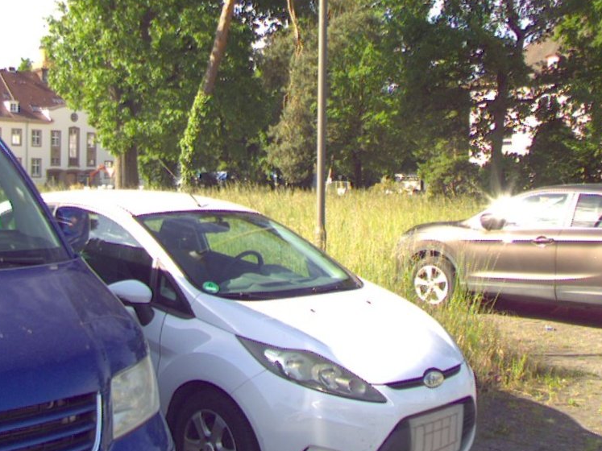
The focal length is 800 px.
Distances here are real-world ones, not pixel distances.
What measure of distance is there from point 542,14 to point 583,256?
126ft

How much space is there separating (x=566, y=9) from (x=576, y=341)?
3709 centimetres

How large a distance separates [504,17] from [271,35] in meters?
15.0

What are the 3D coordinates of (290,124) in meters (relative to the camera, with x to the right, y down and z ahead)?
(-0.48, -3.78, 31.04)

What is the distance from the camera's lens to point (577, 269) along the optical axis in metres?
9.35

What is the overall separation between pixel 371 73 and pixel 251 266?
206ft

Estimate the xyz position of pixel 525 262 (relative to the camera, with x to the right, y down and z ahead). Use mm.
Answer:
(2542, 405, 9690)

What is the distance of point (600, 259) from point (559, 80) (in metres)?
33.1

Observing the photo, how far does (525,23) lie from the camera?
44624 mm

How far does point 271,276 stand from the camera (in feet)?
15.3

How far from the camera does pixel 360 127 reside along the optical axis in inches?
2588

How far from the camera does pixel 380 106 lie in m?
66.6

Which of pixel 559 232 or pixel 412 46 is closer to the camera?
pixel 559 232

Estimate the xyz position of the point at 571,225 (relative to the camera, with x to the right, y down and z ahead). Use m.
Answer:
(2.94, -0.02, 9.37)

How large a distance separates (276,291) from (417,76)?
37.3m

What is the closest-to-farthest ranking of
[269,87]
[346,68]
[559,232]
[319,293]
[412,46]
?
1. [319,293]
2. [559,232]
3. [269,87]
4. [412,46]
5. [346,68]

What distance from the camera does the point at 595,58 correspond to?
131ft

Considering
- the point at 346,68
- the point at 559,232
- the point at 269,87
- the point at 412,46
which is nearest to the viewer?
the point at 559,232

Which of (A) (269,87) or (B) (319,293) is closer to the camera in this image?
(B) (319,293)

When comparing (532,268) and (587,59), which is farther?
(587,59)

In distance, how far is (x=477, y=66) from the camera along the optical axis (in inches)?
1497

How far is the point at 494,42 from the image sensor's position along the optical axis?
36285 millimetres

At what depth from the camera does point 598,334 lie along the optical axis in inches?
357
